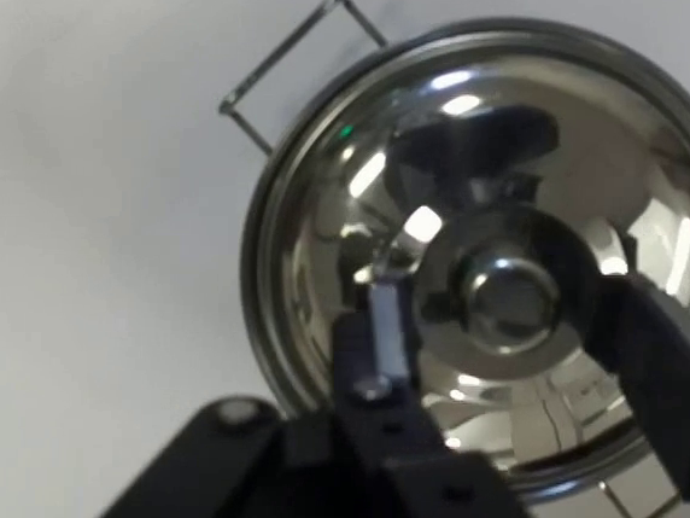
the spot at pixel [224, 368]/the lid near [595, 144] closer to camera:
The lid near [595, 144].
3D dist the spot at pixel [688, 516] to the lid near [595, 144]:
11.3 centimetres.
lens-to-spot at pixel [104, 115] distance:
20.7 centimetres.
